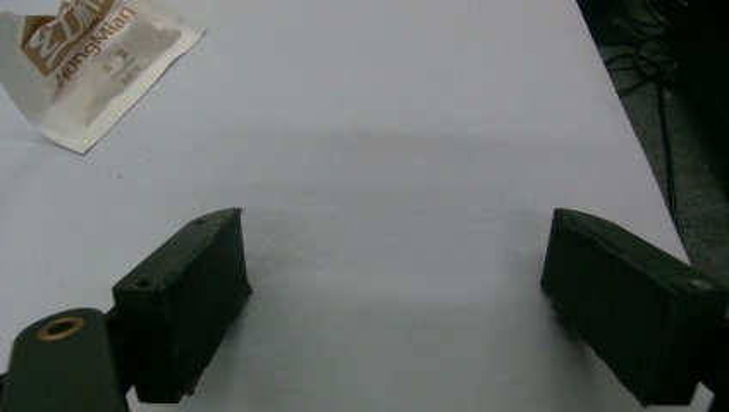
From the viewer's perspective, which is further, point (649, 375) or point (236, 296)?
point (236, 296)

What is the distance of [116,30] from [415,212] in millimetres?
137

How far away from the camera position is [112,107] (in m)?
0.134

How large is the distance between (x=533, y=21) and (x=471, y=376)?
0.487 feet

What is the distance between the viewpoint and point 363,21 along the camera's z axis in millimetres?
159

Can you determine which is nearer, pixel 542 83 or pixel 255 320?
pixel 255 320

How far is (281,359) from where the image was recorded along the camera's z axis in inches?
3.71

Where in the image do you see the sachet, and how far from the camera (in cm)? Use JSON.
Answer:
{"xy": [91, 57], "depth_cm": 14.2}

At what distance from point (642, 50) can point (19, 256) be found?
5.481 ft

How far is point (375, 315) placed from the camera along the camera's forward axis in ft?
0.328

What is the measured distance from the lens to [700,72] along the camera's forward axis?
1108 millimetres

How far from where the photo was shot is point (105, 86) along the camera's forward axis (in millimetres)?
138

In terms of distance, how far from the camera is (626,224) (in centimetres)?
9.6

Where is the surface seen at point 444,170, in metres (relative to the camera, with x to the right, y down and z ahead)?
(0.026, -0.011, 0.123)

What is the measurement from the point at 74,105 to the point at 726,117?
1.461 meters

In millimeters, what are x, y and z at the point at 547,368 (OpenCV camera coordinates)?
(46, 41, 93)

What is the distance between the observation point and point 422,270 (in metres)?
0.106

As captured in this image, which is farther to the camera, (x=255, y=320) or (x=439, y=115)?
(x=439, y=115)
